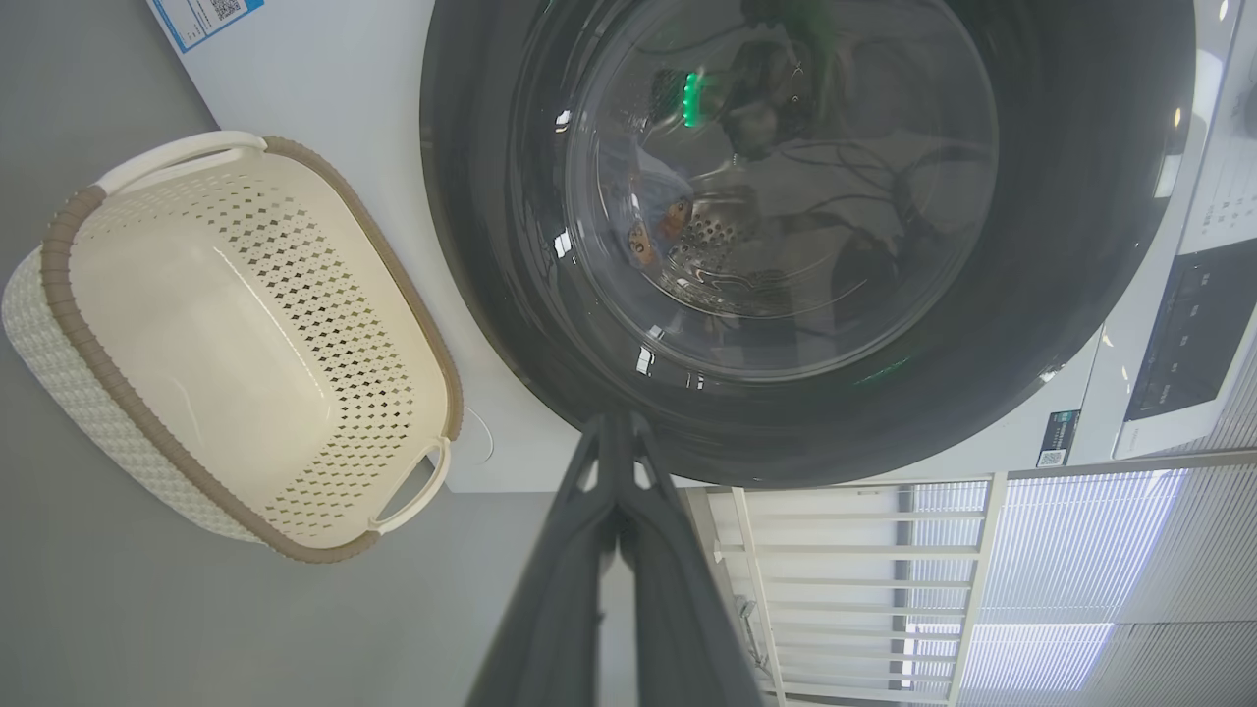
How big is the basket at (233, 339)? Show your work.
Actual size ~ 28.6 cm
Edge pixels: (113, 170), (376, 539)
Size in the image = sqrt((376 - 113)**2 + (539 - 170)**2) = 453 px
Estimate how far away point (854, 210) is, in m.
0.33
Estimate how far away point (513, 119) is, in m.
0.31
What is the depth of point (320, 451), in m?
0.46
